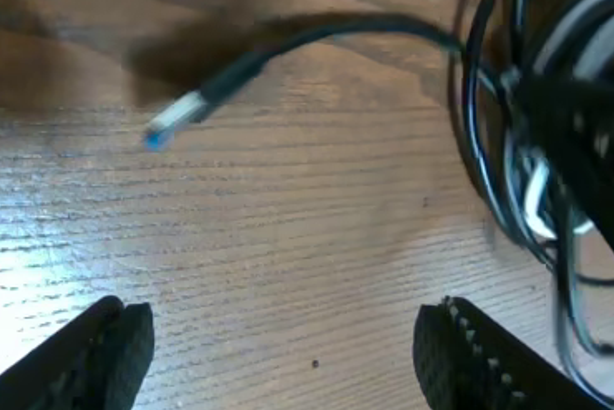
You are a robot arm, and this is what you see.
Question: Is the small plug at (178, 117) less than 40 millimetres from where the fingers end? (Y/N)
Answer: N

